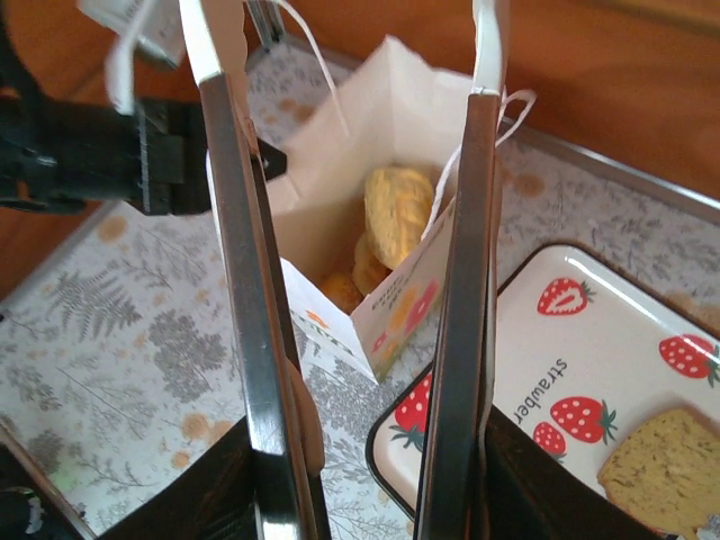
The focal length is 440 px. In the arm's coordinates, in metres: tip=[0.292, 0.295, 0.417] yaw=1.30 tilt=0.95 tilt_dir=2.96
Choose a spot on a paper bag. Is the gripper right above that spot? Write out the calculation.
Paper bag: pixel (403, 107)
Where the gripper would land: (415, 481)
Gap right in the image ≈ 0.013 m (measured parallel to the ground, though from here the point appears left of the landing spot)
Gap up in the image ≈ 0.285 m
Image right, in the arm's axes = (cos(yaw), sin(yaw)) = (cos(1.30), sin(1.30)) = (0.267, 0.964)
Image up, in the arm's axes = (-sin(yaw), cos(yaw)) = (-0.964, 0.267)
Move = gap right * image right + gap up * image up = 0.013 * (0.267, 0.964) + 0.285 * (-0.964, 0.267) = (-0.271, 0.089) m
Target = tip + move = (0.292, 0.295) + (-0.271, 0.089) = (0.021, 0.384) m
Distance to move = sqrt((-0.271)^2 + 0.089^2) = 0.285 m
Lined up (within 0.02 m)? 0.285 >= 0.02, so no
